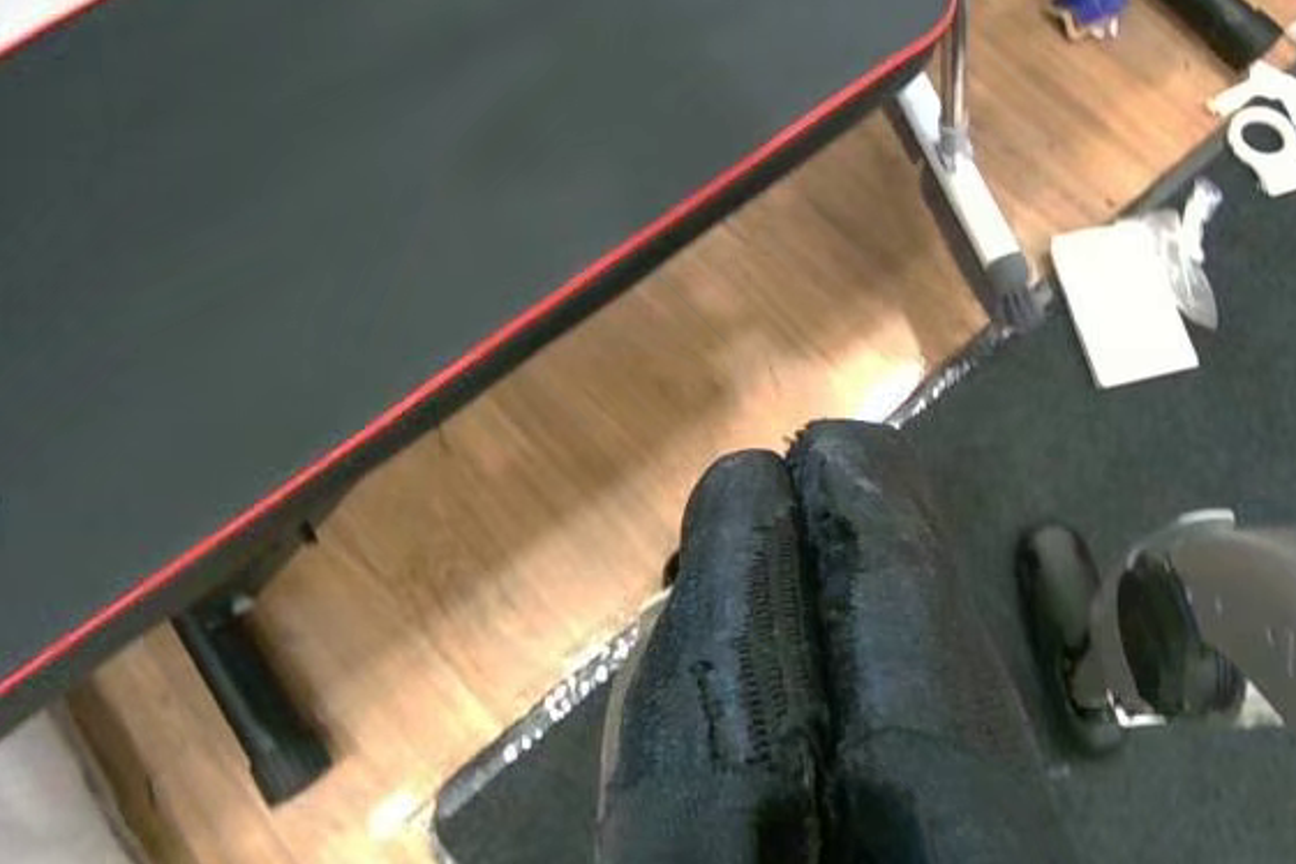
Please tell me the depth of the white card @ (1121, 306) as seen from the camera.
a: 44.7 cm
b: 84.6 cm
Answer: b: 84.6 cm
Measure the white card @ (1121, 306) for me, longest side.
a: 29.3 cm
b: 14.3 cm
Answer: b: 14.3 cm
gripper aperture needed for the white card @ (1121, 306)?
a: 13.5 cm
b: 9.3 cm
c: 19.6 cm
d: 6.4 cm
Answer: b: 9.3 cm
